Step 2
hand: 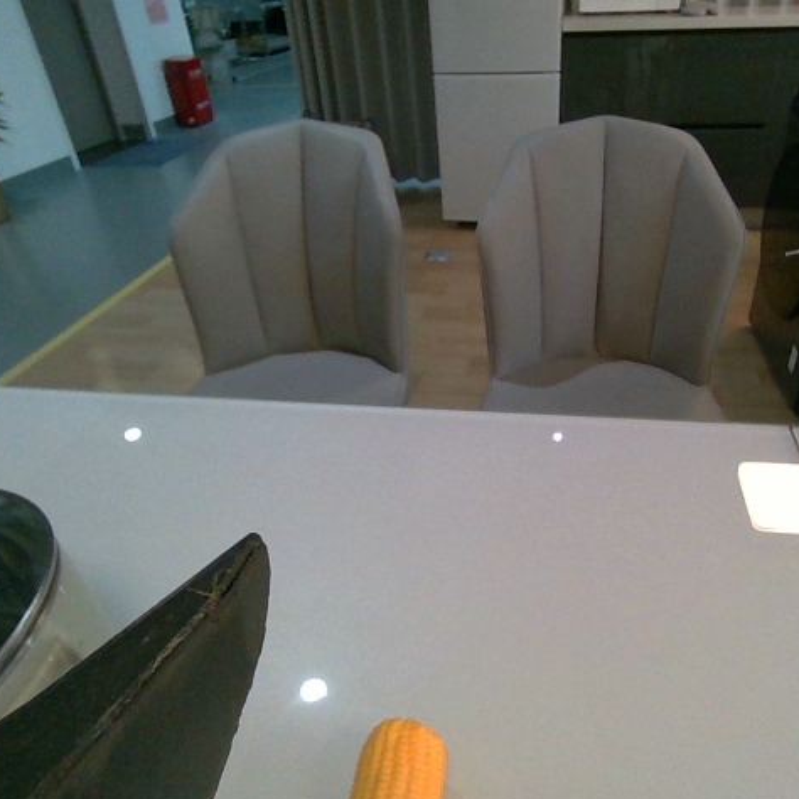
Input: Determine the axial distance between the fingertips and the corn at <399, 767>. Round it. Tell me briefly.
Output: 14 cm or so.
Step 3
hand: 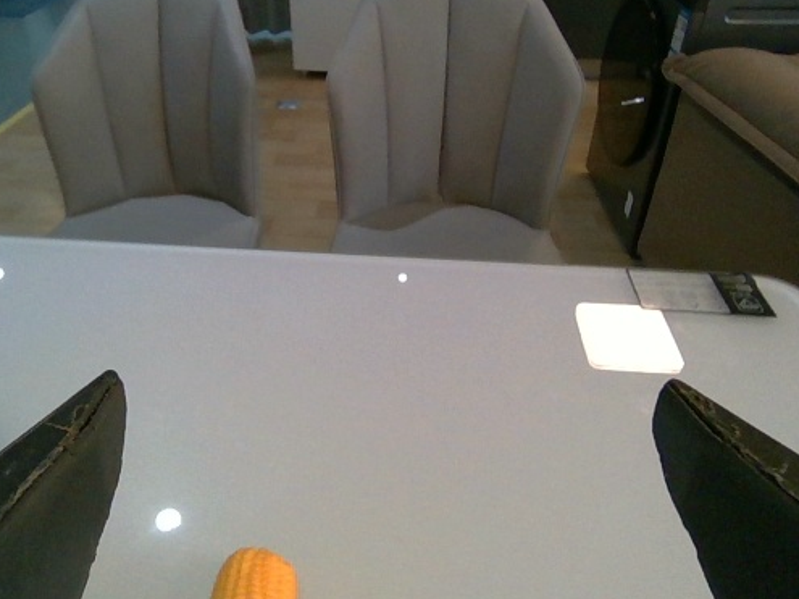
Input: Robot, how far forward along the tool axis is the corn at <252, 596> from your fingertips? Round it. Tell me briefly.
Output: About 14 cm, forward only.
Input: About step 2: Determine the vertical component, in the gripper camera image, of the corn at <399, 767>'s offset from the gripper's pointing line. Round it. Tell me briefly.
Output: I'd say 28 cm down.
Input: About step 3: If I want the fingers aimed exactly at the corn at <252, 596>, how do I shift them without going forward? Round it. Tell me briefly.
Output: The offset is 6 cm left and 28 cm down.
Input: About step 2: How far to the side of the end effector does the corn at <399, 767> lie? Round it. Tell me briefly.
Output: 6 cm left to line up with the corn at <399, 767>.
